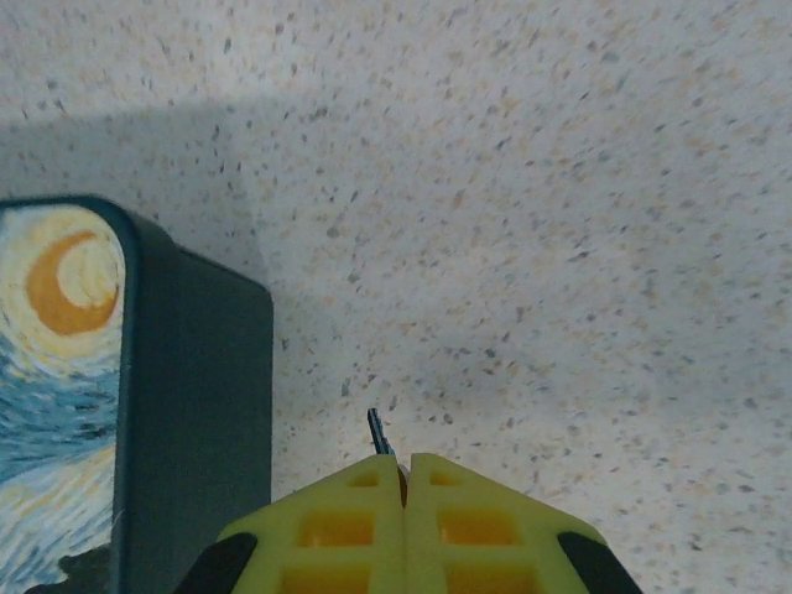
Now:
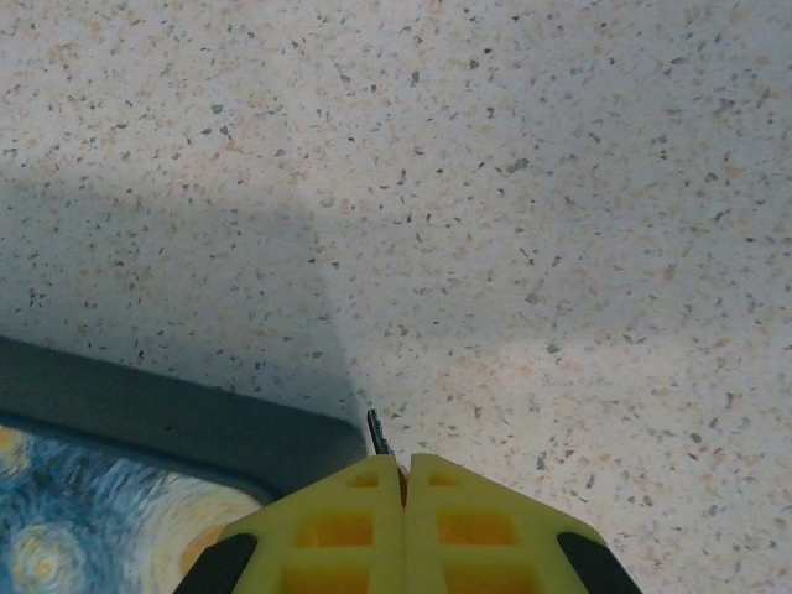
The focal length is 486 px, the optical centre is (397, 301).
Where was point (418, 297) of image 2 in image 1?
[230, 240]
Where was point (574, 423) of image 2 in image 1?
[375, 348]
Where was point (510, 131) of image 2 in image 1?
[311, 84]
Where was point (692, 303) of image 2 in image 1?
[480, 225]
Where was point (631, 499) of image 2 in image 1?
[432, 418]
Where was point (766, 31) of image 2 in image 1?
out of view
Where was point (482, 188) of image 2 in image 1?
[286, 137]
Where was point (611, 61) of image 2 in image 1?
[400, 16]
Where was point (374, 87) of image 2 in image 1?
[191, 56]
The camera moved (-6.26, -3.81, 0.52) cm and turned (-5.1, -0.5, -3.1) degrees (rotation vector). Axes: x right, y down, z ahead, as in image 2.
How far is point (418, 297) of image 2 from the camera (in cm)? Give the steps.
Match in image 1: (230, 240)
Lens distortion: small
With the camera's turn undone = (230, 240) rotated by (5.1, 0.5, 3.1) degrees = (237, 187)
Parallax in x = 237 - 418 = -181 px
Pixels from centre = 237 - 397 = -160 px
Depth = (focal length * move right - pixels from centre * move ahead) / parallax = (486 * (-6.26) - (-160) * 0.52) / (-181) = (-3042.36 - (-83.2)) / (-181) = -2959.16 / (-181) = 16.3 cm
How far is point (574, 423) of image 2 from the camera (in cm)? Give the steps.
Match in image 1: (375, 348)
Lens distortion: small
With the camera's turn undone = (375, 348) rotated by (5.1, 0.5, 3.1) degrees = (378, 303)
Parallax in x = 378 - 574 = -196 px
Pixels from centre = 378 - 397 = -19 px
Depth = (focal length * move right - pixels from centre * move ahead) / parallax = (486 * (-6.26) - (-19) * 0.52) / (-196) = (-3042.36 - (-9.88)) / (-196) = -3032.48 / (-196) = 15.5 cm
